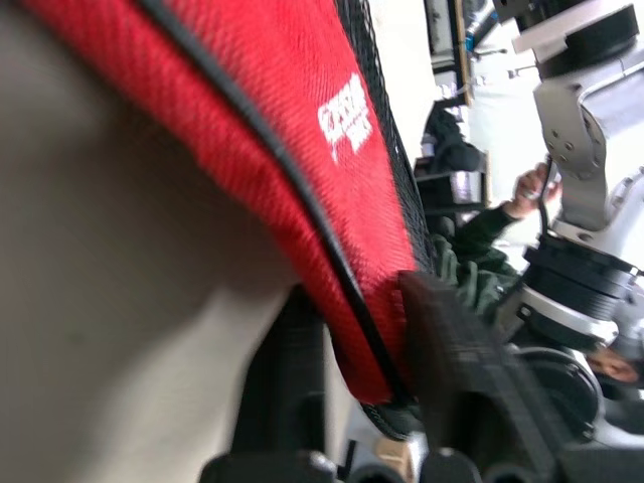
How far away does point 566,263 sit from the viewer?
23.1 centimetres

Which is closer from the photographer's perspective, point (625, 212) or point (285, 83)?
point (285, 83)

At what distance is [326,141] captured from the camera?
0.262ft

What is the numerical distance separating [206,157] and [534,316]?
238 millimetres

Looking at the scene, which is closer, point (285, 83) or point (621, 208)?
point (285, 83)

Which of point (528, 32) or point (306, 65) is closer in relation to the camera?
point (306, 65)

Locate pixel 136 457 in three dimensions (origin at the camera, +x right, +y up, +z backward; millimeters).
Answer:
(-43, -50, -91)

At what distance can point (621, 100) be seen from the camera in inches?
8.00

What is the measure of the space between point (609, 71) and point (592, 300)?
125mm

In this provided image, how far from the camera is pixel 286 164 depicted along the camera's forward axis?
0.064 metres

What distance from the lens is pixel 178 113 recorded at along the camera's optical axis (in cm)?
6.2

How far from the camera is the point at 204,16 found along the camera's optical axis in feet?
0.203

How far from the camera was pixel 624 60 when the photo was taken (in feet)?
0.671

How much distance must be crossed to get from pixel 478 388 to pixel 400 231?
5.5 centimetres

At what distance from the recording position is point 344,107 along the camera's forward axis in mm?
100

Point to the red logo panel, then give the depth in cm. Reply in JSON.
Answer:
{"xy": [302, 151], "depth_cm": 6.7}

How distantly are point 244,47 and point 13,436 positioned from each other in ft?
0.267

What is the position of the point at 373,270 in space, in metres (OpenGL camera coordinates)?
(0.010, -0.006, -0.080)
